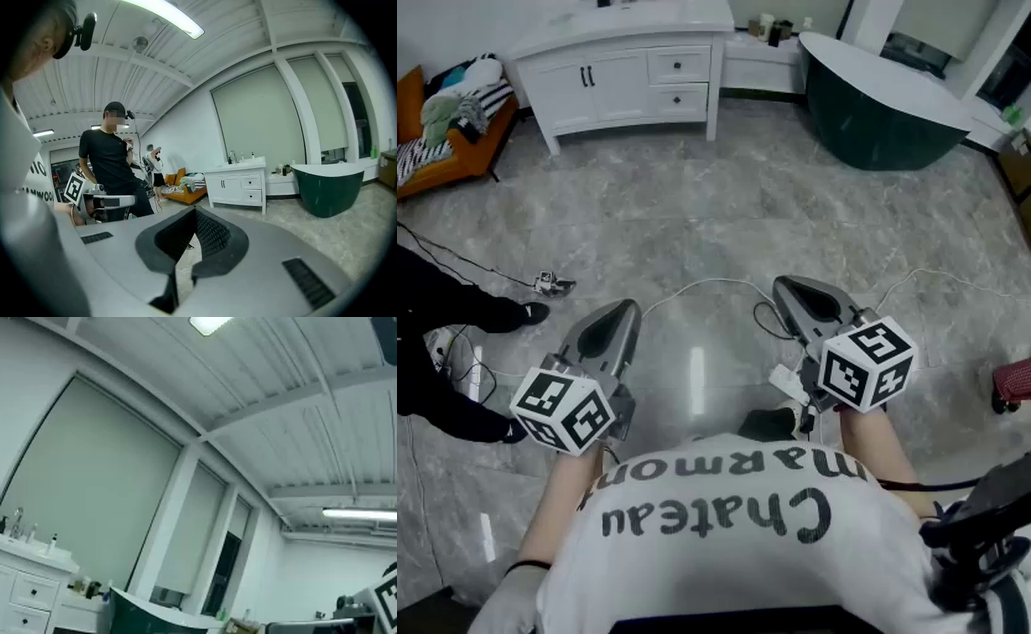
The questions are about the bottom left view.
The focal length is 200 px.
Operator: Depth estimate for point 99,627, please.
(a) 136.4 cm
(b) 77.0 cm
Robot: a
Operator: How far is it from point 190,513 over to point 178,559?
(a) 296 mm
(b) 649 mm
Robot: b
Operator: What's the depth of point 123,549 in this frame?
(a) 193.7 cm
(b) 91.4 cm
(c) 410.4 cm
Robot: a
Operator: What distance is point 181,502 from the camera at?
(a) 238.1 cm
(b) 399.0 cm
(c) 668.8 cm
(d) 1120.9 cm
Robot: a
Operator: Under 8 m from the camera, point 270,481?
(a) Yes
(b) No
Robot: a
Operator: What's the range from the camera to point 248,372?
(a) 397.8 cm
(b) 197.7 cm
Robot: b
